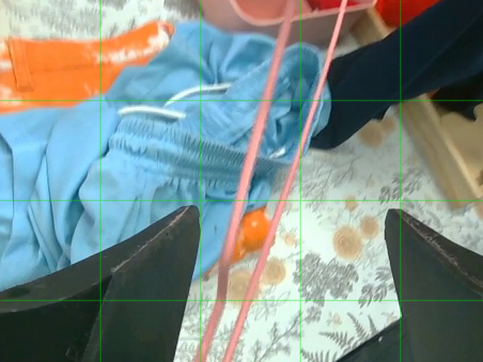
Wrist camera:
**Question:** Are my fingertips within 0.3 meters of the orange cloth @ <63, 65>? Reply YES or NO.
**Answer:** NO

